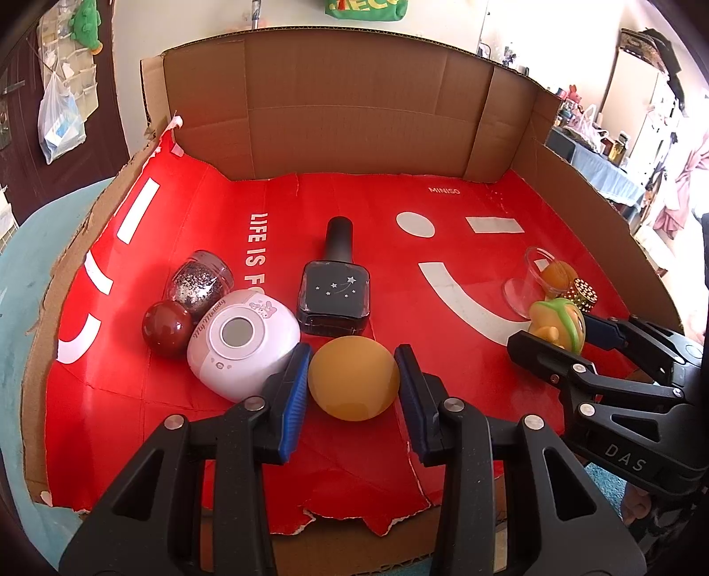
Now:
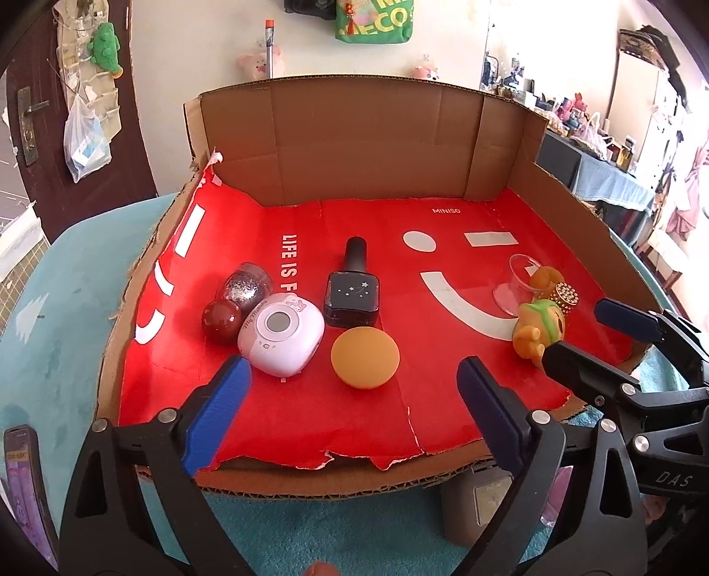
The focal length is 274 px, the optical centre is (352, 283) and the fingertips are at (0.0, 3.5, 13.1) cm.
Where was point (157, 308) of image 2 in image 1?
[91, 312]
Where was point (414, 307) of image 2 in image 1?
[412, 307]
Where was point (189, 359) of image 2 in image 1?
[130, 376]
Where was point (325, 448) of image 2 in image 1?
[304, 504]
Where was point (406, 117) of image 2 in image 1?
[404, 80]
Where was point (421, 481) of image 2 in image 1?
[432, 554]
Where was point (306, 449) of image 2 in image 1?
[279, 507]
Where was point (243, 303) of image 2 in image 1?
[193, 305]
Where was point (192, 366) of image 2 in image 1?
[134, 386]
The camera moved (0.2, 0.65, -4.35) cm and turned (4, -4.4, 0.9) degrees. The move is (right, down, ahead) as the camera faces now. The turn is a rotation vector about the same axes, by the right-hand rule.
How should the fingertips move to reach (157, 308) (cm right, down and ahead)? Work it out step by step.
In image 1: (91, 312)
Lens distortion: too large to triangulate
Estimated depth ~ 13.7 cm
Right of the camera ~ -11.9 cm
Down from the camera ~ 1.6 cm
Offset = (right, down, depth) - fingertips = (-11.9, 1.6, 13.7) - (0.0, 3.5, 13.1) = (-11.9, -1.9, 0.6) cm
Is that point where the fingertips would close? no
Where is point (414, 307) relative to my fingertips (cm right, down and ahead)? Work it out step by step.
In image 1: (412, 307)
Lens distortion: small
Corrected for the turn = (412, 307) rotated by (-4, 4.4, -0.9) degrees = (436, 326)
Disparity in x = 436 - 414 = 22 px
Pixels from centre = 436 - 352 = 84 px
Depth = (focal length * move right - pixels from centre * move ahead) / disparity = (274 * 0.2 - 84 * (-4.35)) / 22 = (54.8 - (-365.4)) / 22 = 420.2 / 22 = 19.1 cm
Right of the camera = (x - centre x) * depth / focal length = (414 - 352) * 19.1 / 274 = 4.3 cm
Down from the camera = (y - centre y) * depth / focal length = (307 - 283) * 19.1 / 274 = 1.7 cm
Offset = (right, down, depth) - fingertips = (4.3, 1.7, 19.1) - (0.0, 3.5, 13.1) = (4.3, -1.8, 6.0) cm
Is that point where the fingertips would close? no
